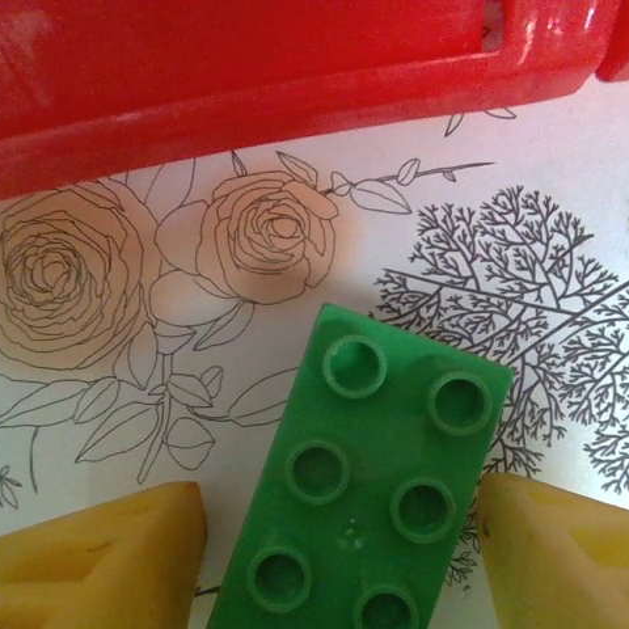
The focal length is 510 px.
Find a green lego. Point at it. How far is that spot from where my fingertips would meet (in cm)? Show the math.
Where the fingertips would meet: pixel (340, 502), depth ≈ 9.4 cm
Green lego: pixel (374, 473), depth ≈ 7.6 cm
Forward = object depth − fingertip depth = 7.6 − 9.4 = -1.8 cm
Right of the fingertips ≈ 0.5 cm
Down from the fingertips ≈ -1.1 cm
Total distance = √(forward² + right² + down²) = √((-1.8)² + 0.5² + (-1.1)²) = 2.2 cm
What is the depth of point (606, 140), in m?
0.099
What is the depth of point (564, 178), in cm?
9.9
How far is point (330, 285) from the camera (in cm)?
9.8
